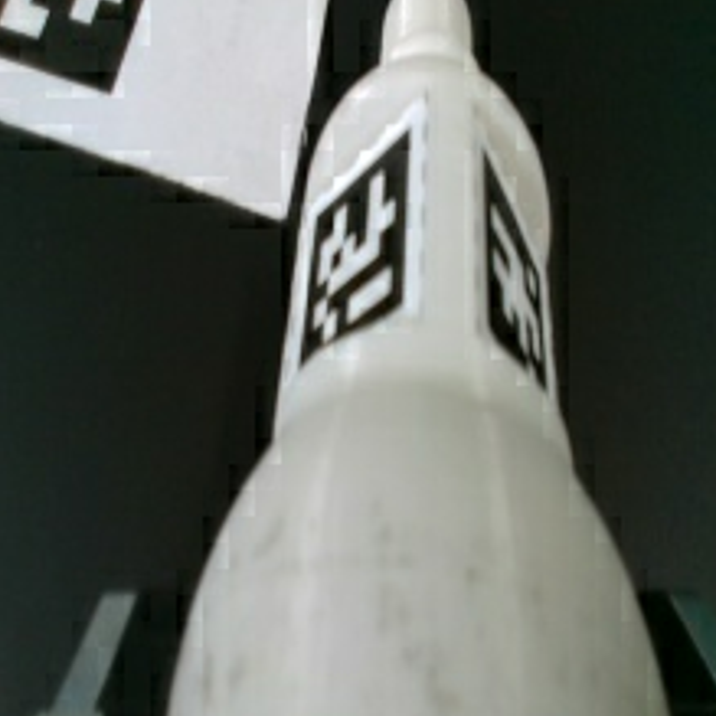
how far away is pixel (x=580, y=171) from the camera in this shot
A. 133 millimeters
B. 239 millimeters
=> A.
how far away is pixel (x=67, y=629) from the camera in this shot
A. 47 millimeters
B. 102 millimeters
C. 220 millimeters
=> B.
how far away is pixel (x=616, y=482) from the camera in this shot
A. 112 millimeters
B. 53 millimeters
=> A.
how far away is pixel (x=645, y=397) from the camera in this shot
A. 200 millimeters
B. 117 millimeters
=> B.
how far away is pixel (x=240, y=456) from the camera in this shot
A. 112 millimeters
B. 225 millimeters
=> A.
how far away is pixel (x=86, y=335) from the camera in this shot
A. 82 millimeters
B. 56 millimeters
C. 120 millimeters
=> C.
